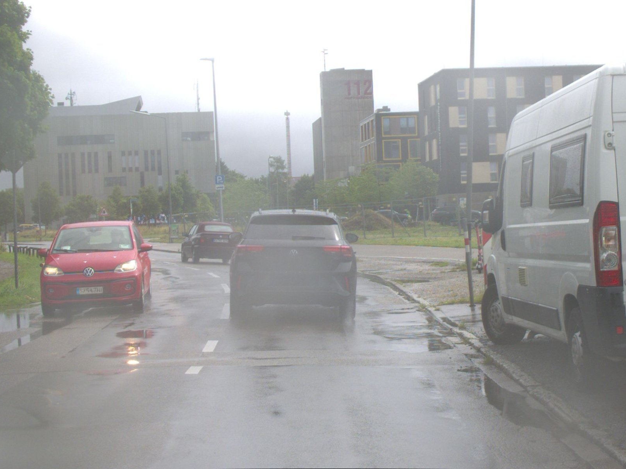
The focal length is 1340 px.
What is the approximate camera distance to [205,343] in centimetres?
1492

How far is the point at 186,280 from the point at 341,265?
2061mm

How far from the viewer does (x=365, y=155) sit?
17.8m

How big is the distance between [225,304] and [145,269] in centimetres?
437

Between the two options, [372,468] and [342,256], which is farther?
[342,256]

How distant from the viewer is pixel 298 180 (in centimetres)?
1786

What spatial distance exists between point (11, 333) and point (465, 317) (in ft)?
19.7

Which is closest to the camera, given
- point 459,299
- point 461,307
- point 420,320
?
point 420,320

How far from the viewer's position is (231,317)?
18163 millimetres

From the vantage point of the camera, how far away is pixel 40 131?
114ft

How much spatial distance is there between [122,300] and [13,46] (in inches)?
568

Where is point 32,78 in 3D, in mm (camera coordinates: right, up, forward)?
(-7118, 3943, 34124)

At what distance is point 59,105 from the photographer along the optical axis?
35.9 m

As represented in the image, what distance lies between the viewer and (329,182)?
58.8 feet

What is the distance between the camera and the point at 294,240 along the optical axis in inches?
701

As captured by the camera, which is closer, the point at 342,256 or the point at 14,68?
the point at 342,256

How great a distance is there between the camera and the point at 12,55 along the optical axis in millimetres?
34064

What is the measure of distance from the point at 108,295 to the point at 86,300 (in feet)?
1.17

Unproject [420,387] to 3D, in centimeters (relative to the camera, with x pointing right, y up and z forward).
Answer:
(140, -198, 1747)

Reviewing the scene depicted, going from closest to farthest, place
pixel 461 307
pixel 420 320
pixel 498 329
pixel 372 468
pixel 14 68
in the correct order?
pixel 372 468 < pixel 498 329 < pixel 420 320 < pixel 461 307 < pixel 14 68

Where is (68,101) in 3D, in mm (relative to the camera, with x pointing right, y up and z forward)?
(-6617, 3566, 36291)

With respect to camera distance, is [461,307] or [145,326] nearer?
[461,307]

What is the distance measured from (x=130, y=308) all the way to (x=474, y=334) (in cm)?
671
